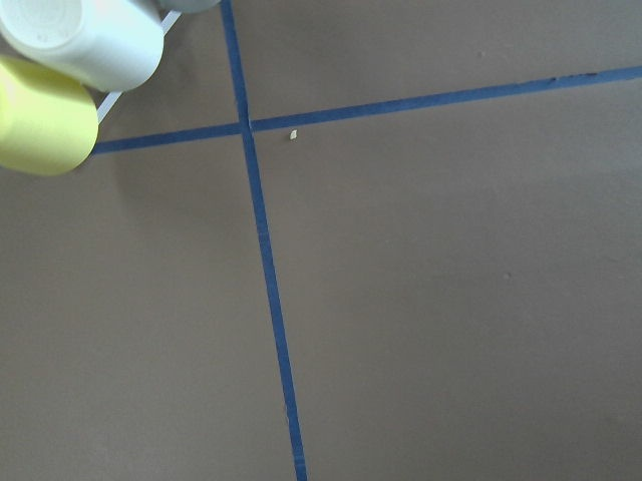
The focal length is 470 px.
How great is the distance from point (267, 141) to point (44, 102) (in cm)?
17.1

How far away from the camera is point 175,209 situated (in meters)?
0.40

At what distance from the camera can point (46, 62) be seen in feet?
0.83

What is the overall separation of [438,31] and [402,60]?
1.49 inches

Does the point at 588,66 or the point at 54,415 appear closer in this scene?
the point at 588,66

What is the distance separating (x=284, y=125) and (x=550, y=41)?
0.763ft

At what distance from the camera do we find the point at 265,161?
396 mm

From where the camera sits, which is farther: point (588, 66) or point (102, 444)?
point (102, 444)

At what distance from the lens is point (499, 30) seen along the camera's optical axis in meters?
0.39

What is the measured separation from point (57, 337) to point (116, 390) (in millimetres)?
70

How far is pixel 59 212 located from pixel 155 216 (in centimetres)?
8.2

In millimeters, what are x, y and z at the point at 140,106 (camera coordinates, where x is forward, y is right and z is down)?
(391, -151, -115)

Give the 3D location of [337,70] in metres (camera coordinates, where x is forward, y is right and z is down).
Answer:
(0.389, 0.013, -0.144)

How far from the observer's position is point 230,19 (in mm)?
385

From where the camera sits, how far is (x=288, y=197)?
399mm

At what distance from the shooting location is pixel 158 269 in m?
0.40

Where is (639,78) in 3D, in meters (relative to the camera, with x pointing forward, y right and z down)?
(0.391, 0.268, -0.139)

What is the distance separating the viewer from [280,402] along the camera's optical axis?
0.42 m

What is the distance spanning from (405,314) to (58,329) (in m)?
0.30

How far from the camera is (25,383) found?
41.3cm
